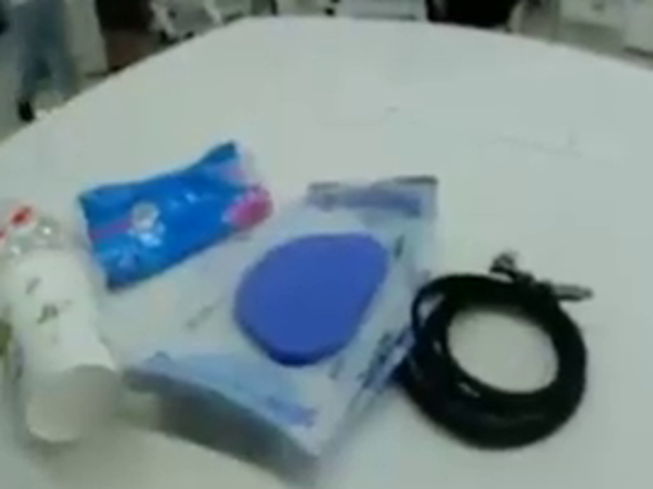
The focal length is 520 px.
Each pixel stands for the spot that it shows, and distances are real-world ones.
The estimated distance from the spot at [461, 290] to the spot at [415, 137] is 24.6 cm.
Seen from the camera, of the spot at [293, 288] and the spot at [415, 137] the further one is the spot at [415, 137].
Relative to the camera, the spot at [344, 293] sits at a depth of 27.9 cm.
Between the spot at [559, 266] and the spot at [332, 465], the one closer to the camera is the spot at [332, 465].
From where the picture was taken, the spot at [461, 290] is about 27.7 cm away.
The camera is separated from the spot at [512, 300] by 27.6 cm.
